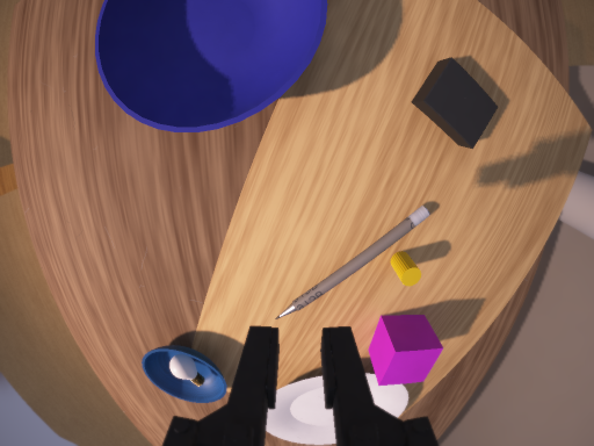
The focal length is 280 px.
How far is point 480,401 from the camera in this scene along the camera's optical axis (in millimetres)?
576

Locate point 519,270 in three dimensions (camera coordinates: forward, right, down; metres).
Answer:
(0.217, 0.229, 0.048)

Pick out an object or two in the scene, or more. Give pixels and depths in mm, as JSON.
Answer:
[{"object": "plate", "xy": [310, 415], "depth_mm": 282}, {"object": "block", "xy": [404, 349], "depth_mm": 188}, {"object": "pen", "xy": [357, 261], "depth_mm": 196}, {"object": "cap", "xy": [405, 268], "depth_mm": 183}, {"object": "bulb", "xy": [186, 368], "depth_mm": 215}, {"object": "bowl", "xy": [203, 57], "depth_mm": 147}]

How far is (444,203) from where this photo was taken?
0.19 meters

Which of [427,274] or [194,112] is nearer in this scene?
[194,112]

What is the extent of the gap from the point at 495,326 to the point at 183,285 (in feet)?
1.09

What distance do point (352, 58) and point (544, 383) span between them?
72.3 cm

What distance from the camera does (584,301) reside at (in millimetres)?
306

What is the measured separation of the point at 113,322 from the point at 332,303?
0.22 m

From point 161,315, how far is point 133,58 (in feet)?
0.70

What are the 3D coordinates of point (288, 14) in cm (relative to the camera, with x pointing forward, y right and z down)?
(13.2, -0.5, -12.4)

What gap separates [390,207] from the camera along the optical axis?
0.19m

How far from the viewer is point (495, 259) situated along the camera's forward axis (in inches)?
8.29

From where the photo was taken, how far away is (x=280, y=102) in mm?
163

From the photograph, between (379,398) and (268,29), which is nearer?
(268,29)

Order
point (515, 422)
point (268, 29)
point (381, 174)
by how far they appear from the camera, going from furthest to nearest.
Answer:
point (515, 422)
point (381, 174)
point (268, 29)

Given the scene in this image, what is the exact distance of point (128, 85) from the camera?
13.0 centimetres

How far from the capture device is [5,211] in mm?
1076
